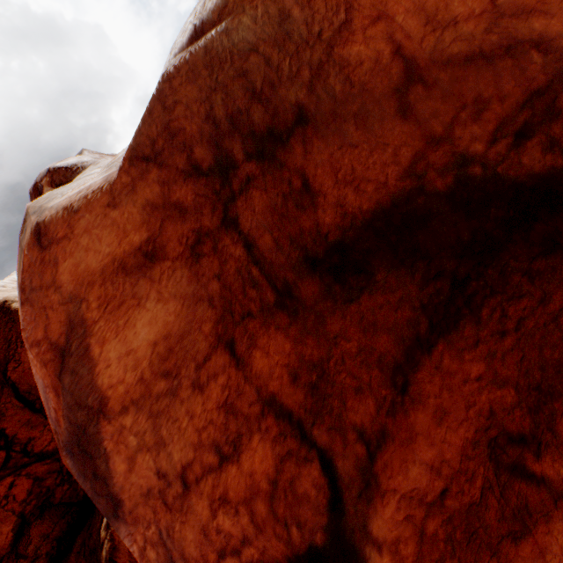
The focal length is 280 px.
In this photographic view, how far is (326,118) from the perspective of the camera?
1.89 metres

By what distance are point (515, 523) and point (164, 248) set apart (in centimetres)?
336

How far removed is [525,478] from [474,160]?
163cm

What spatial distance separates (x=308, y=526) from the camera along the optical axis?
192cm

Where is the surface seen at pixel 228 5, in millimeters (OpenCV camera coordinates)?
(-389, -2015, 2057)

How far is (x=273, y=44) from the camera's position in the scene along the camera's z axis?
1930mm

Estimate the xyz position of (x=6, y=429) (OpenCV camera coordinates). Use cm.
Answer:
(-1122, 605, 1149)

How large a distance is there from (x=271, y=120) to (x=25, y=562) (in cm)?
1598

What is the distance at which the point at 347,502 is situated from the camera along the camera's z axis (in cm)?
181

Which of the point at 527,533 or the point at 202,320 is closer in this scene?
the point at 527,533

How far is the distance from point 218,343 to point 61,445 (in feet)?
7.98

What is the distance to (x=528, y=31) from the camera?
1.36 metres

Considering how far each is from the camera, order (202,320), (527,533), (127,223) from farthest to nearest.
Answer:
(127,223) → (202,320) → (527,533)

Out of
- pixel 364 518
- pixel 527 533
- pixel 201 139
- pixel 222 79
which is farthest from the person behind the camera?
pixel 201 139

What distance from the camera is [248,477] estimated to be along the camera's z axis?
7.39ft

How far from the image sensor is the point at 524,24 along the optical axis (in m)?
1.36

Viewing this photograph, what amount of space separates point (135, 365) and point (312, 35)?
3.35 m

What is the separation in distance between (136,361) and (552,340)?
3.46m

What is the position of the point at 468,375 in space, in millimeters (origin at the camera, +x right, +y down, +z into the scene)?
(1038, 520, 1563)

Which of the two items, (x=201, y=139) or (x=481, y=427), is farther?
(x=201, y=139)

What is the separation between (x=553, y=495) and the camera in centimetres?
129

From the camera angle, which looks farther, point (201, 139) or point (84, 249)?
point (84, 249)

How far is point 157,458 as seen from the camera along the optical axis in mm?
2883
